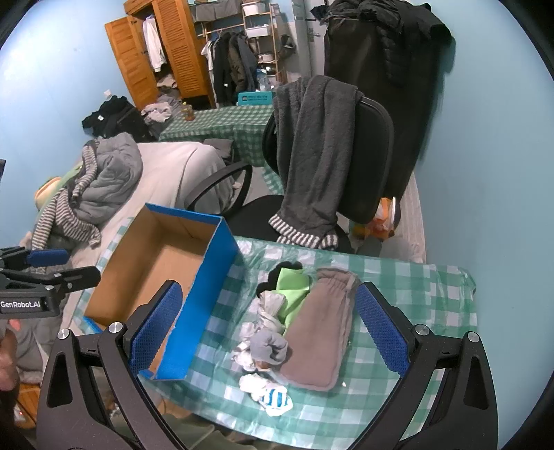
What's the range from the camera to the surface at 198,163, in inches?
47.1 inches, roughly.

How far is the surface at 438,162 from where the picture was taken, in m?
0.604 metres.

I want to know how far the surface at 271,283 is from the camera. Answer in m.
0.378 metres, roughly.

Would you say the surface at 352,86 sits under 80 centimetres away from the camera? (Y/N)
Y

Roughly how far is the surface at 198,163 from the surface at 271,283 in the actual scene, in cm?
roughly 103.4 centimetres

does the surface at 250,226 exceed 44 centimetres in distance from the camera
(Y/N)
Y

